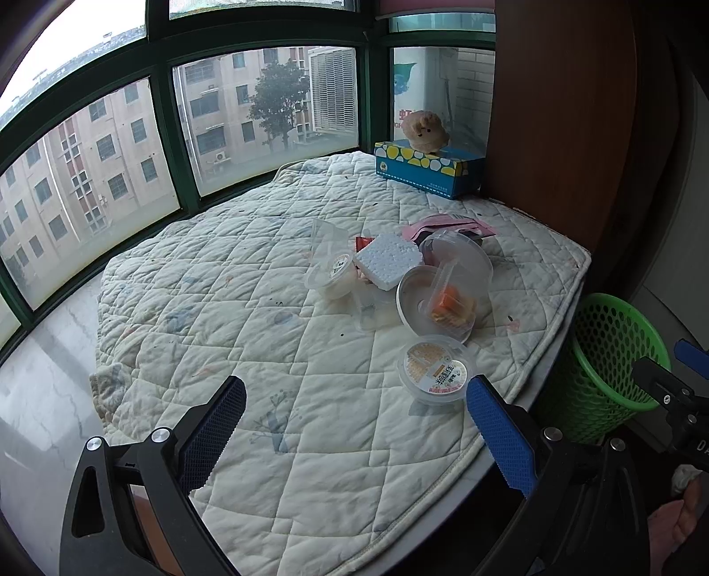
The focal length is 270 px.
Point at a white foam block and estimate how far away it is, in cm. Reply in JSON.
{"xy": [390, 258], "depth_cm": 30.2}
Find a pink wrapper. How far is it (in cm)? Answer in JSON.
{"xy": [447, 224], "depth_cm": 34.3}
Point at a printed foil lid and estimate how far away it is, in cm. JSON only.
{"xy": [437, 370], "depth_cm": 22.3}
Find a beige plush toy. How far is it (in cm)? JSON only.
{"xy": [428, 128], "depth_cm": 43.9}
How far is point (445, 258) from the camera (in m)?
0.293
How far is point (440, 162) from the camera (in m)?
0.485
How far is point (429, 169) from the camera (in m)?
0.512
